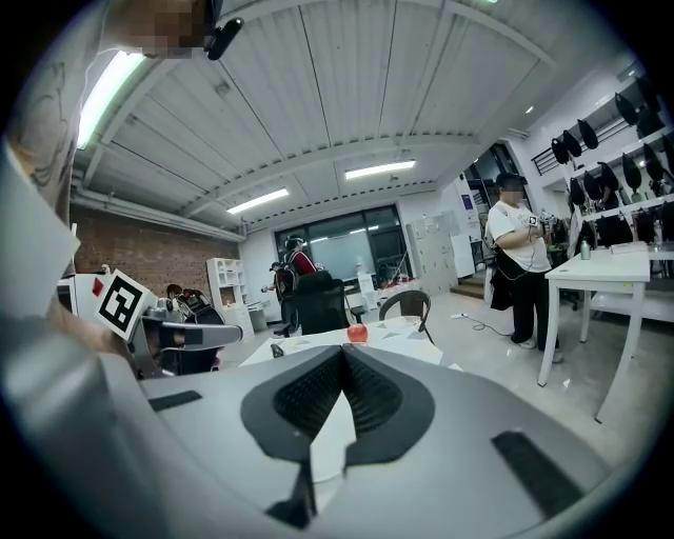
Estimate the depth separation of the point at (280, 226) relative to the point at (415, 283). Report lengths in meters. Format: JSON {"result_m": 0.53}
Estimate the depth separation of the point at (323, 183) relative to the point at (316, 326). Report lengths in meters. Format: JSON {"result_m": 1.62}
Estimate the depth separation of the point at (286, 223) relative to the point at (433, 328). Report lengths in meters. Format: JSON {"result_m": 2.06}
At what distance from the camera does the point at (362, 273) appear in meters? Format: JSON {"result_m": 3.57}
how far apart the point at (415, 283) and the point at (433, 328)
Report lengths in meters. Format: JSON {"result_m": 1.71}
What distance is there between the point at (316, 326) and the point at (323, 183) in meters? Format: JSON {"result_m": 2.78}
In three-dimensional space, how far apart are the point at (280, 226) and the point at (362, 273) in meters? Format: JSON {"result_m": 2.47}
